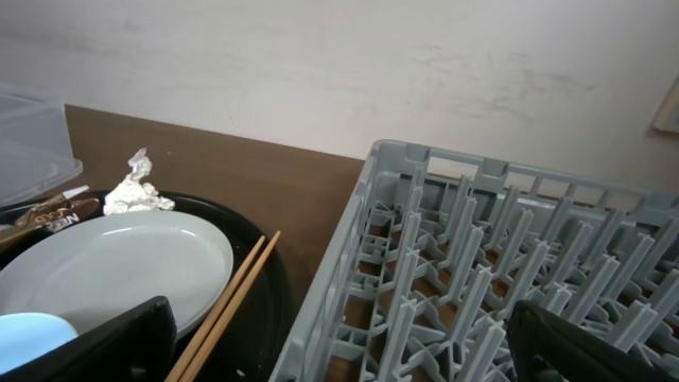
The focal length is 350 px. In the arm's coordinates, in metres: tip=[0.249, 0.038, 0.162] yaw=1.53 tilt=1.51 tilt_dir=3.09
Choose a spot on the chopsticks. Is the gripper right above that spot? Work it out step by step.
Chopsticks: at (229, 302)
Going straight down, the gripper lands: below the picture
Error right in the picture ≈ -0.075 m
Error up in the picture ≈ 0.141 m
Picture right, in the arm's axes = (cos(yaw), sin(yaw)) = (cos(1.53), sin(1.53)) = (0.041, 0.999)
Picture up, in the arm's axes = (-sin(yaw), cos(yaw)) = (-0.999, 0.041)
Move = error right * picture right + error up * picture up = -0.075 * (0.041, 0.999) + 0.141 * (-0.999, 0.041) = (-0.144, -0.069) m
Target = tip + move = (0.249, 0.038) + (-0.144, -0.069) = (0.105, -0.031) m
Distance to move = sqrt((-0.144)^2 + (-0.069)^2) = 0.160 m
Lined up (within 0.02 m)? 0.160 >= 0.02, so no
